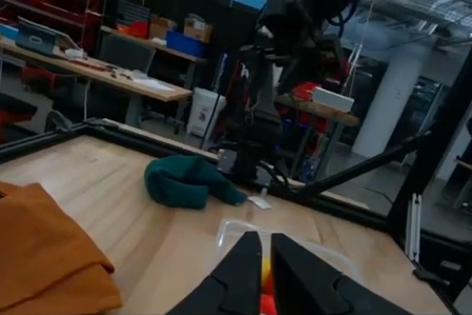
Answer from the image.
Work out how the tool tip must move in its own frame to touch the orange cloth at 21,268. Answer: 8.1 inches to the left, 4.5 inches down, 6.6 inches forward.
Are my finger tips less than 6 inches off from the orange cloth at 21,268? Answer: No.
